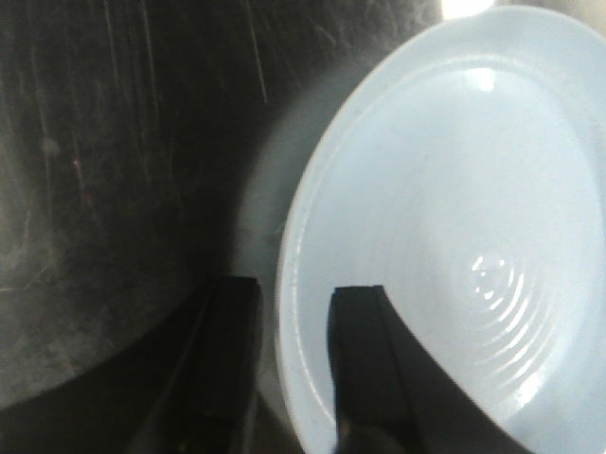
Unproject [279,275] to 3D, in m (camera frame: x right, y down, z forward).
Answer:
(-0.004, 0.022, 0.144)

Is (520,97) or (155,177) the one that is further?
(520,97)

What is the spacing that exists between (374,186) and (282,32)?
0.055 metres

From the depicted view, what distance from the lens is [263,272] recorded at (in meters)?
0.147

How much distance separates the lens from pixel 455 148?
15.3 centimetres

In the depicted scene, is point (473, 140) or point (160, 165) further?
point (473, 140)

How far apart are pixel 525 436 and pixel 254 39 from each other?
0.184 m

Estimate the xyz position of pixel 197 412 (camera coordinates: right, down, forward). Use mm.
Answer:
(-14, 32, 72)

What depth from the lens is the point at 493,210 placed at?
0.161 meters

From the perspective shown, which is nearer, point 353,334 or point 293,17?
point 353,334

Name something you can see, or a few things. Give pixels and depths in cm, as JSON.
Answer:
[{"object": "plate", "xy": [454, 218], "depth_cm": 15.4}]

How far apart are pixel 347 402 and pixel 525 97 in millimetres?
138

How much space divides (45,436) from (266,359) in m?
0.102

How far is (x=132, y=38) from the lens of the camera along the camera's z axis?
12.5cm

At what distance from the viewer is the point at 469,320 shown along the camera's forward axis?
16.7 cm

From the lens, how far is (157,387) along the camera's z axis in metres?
0.068

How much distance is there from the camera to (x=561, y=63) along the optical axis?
0.541ft

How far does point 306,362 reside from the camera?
14.9 centimetres
